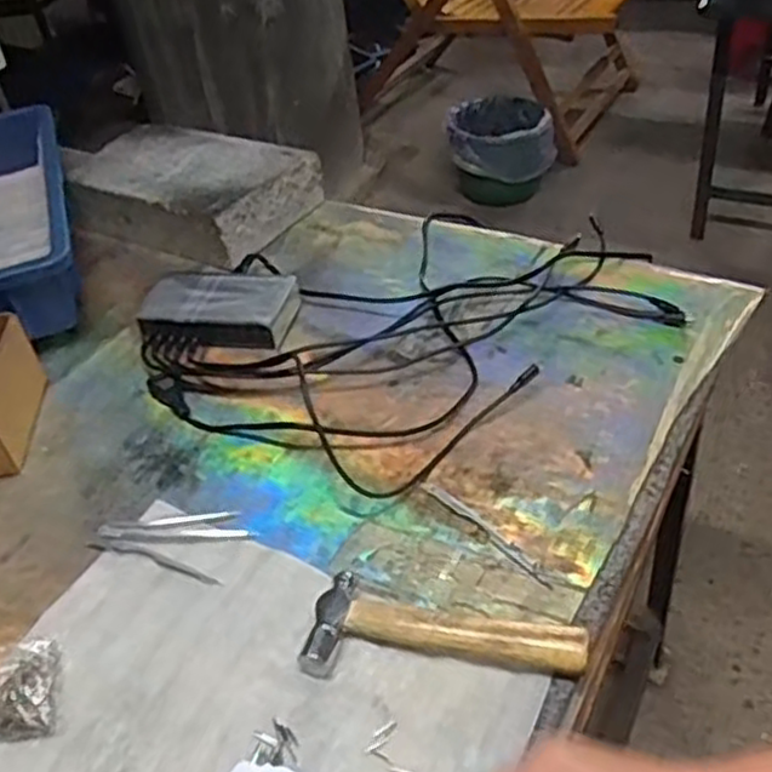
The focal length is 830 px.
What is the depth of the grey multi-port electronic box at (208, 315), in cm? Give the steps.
Opposite edges: (140, 306), (297, 313)
True size across the line of sight ≈ 13.8 cm
Size in the image = √((297 - 140)² + (313 - 306)²) = 157 px
Depth = focal length × true size / size in the image = 830 × 13.8 / 157 = 73.0 cm
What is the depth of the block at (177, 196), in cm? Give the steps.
Opposite edges: (64, 151), (323, 199)
True size across the line of sight ≈ 28.4 cm
Size in the image = √((323 - 64)² + (199 - 151)²) = 263 px
Depth = focal length × true size / size in the image = 830 × 28.4 / 263 = 89.6 cm
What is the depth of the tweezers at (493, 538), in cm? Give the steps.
Opposite edges: (425, 483), (552, 585)
True size across the line of sight ≈ 10.5 cm
Size in the image = √((552 - 425)² + (585 - 483)²) = 163 px
Depth = focal length × true size / size in the image = 830 × 10.5 / 163 = 53.5 cm
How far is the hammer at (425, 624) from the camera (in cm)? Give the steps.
Opposite edges: (308, 634), (588, 634)
True size across the line of sight ≈ 16.0 cm
Size in the image = 588 - 308 = 280 px
Depth = focal length × true size / size in the image = 830 × 16.0 / 280 = 47.4 cm
